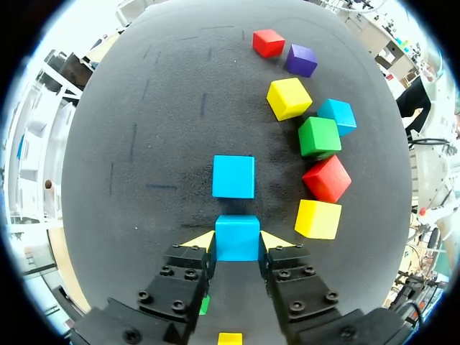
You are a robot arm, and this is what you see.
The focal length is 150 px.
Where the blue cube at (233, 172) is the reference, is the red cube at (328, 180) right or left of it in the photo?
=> right
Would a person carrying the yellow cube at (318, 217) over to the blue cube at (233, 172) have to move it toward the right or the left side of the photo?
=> left
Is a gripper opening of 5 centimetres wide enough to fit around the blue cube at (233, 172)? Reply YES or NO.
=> YES
